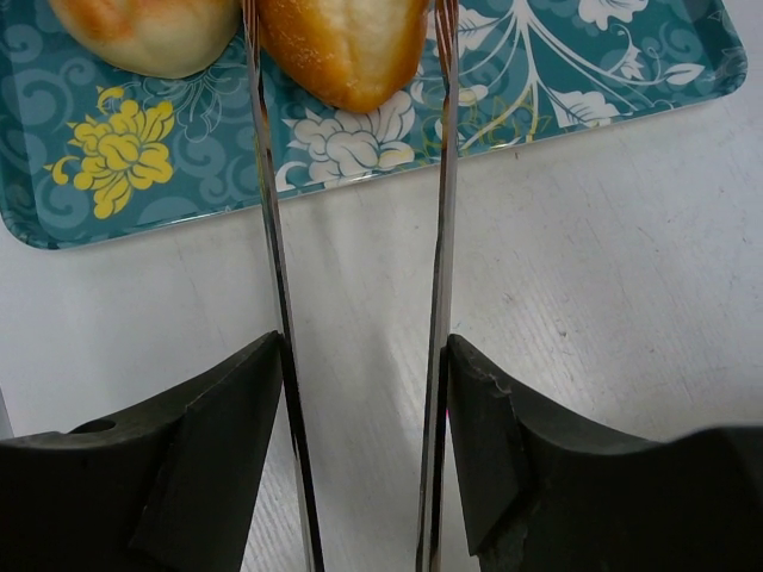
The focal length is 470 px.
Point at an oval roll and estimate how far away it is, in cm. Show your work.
Pixel: (347, 41)
Edge pixels: (272, 57), (420, 57)
Span in the image = 420 − 272 = 148 px
Real span ≈ 6.7 cm
Depth = focal length × real span / span in the image = 470 × 6.7 / 148 = 21.3 cm
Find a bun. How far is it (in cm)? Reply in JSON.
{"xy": [149, 29], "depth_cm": 19.6}
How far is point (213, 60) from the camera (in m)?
0.23
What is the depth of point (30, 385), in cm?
20.2
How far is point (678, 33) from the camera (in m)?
0.26
